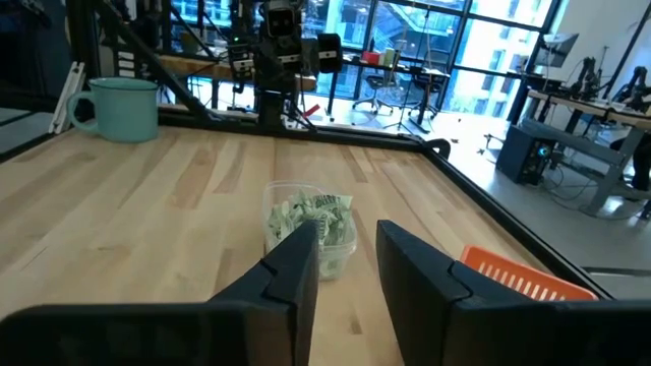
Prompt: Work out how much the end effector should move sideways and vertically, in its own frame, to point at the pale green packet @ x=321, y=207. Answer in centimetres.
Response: 1.3 to the left and 10.6 down

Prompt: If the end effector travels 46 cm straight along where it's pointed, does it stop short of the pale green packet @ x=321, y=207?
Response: No.

